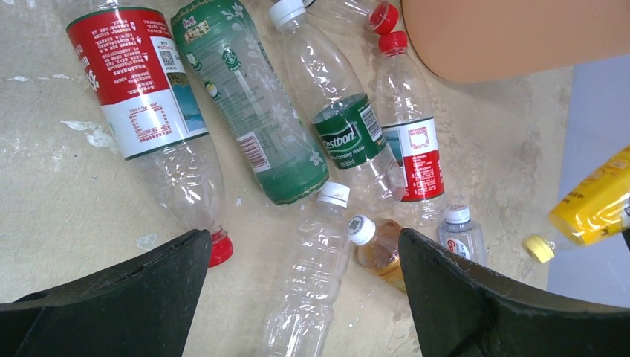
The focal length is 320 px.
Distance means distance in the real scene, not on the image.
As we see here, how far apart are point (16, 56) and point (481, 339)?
0.315 m

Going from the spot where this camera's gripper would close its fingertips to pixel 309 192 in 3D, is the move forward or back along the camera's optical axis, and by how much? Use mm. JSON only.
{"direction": "forward", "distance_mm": 132}

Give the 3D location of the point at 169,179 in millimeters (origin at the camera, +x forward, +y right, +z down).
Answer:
(230, -108, -2)

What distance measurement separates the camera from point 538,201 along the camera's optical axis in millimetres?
639

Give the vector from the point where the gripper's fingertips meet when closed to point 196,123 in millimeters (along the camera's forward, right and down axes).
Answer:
(85, -83, -67)

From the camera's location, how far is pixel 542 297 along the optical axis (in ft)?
0.234

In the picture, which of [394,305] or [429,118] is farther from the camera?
[394,305]

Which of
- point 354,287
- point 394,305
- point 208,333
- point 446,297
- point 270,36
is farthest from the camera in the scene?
point 394,305

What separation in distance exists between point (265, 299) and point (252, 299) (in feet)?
0.049

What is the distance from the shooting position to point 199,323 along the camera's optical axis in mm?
295

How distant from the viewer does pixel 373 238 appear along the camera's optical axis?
0.353 meters

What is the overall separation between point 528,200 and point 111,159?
2.235ft

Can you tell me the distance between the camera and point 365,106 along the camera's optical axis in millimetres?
308

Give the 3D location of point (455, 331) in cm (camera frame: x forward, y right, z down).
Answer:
(8.9, 3.8, 4.2)

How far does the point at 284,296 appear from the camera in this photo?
0.317 meters

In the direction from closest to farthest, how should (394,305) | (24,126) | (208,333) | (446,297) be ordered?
1. (446,297)
2. (24,126)
3. (208,333)
4. (394,305)

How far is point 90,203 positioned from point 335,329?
0.286 metres

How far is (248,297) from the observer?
320mm

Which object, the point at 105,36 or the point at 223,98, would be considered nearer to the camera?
the point at 105,36

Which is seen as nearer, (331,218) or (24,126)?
(24,126)

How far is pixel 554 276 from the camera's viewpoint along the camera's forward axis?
27.00 inches

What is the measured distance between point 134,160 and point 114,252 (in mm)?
89

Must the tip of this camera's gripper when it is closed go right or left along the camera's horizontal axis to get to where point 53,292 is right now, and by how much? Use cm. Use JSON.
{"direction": "left", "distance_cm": 5.6}

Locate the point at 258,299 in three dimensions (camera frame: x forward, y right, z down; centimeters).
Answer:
(32.5, -6.2, 11.9)

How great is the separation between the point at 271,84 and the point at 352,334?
309mm

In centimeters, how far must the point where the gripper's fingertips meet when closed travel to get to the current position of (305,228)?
18.4

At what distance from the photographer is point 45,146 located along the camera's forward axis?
231 millimetres
